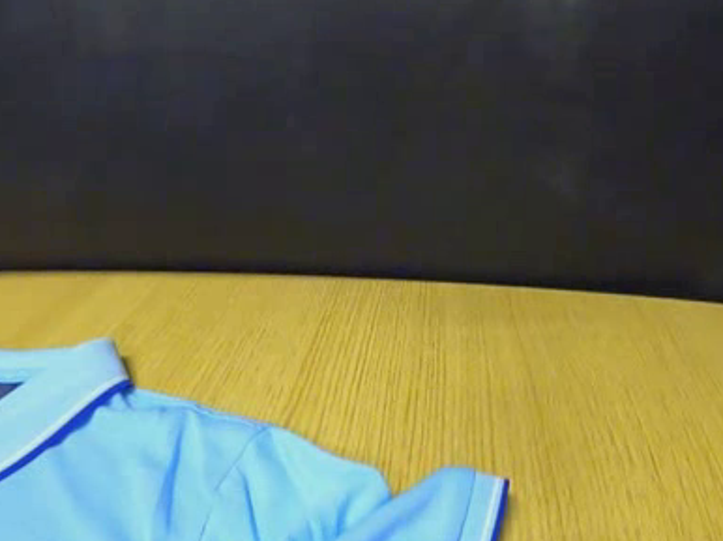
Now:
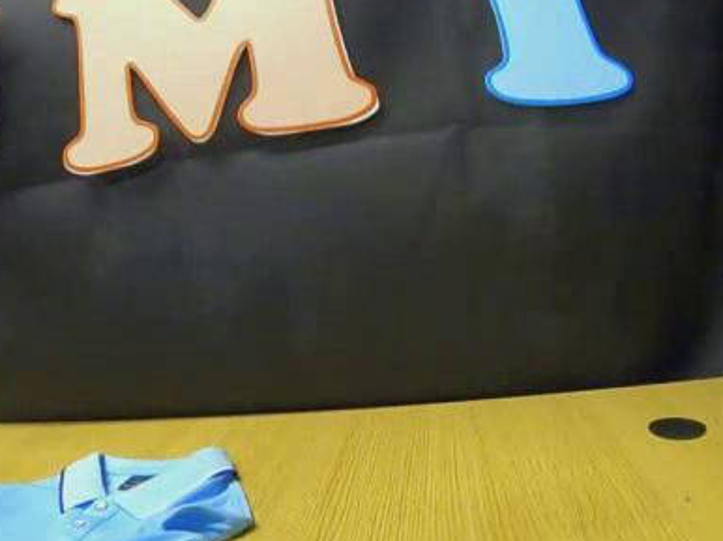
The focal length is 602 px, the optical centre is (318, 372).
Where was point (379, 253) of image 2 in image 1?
[396, 55]
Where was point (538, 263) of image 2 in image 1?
[642, 110]
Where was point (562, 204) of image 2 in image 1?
[691, 35]
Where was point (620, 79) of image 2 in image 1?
out of view
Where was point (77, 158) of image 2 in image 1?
out of view
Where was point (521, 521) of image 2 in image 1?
out of view
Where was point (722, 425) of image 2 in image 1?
out of view
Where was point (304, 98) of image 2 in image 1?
out of view
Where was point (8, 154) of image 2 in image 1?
out of view
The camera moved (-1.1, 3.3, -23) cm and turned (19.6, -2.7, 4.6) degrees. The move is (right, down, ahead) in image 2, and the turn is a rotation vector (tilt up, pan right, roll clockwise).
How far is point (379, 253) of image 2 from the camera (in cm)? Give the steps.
In image 1: (396, 55)
Lens distortion: too large to triangulate
Depth ≈ 61.4 cm
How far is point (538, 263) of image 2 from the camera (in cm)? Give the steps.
In image 1: (642, 110)
Lens distortion: too large to triangulate
Depth ≈ 59.4 cm
